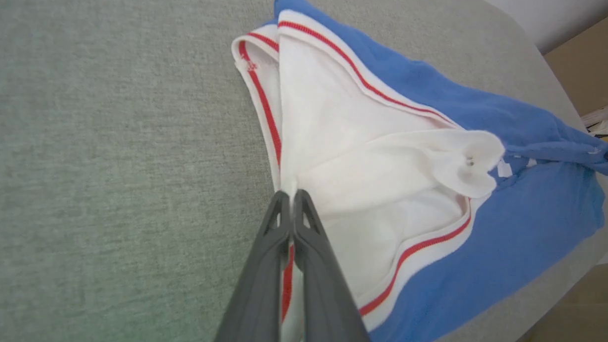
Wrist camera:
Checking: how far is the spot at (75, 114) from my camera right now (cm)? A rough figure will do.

Depth: 10 centimetres.

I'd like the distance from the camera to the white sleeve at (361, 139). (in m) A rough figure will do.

Its depth is about 0.14 metres.

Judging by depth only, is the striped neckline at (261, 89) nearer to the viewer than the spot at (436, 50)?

yes

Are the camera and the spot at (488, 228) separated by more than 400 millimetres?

no

